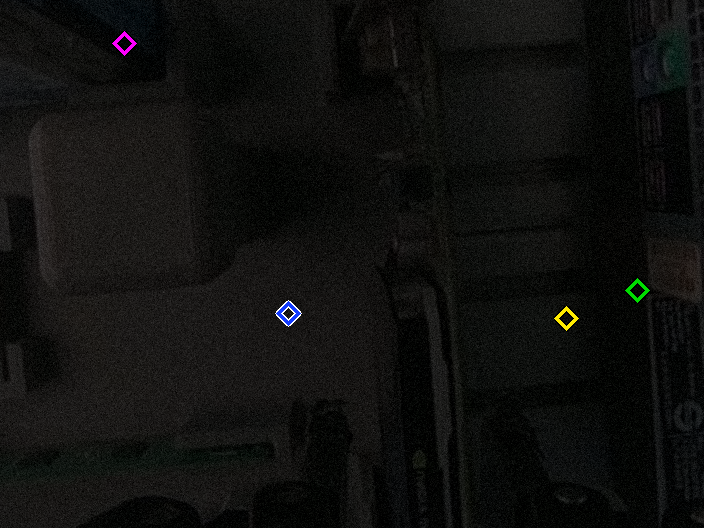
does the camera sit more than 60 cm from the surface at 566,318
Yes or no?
no
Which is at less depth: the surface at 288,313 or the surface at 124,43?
the surface at 124,43
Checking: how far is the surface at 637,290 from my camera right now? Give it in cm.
24.9 cm
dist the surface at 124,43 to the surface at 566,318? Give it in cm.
17.0 cm
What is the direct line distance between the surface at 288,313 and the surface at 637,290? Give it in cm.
11.7 cm
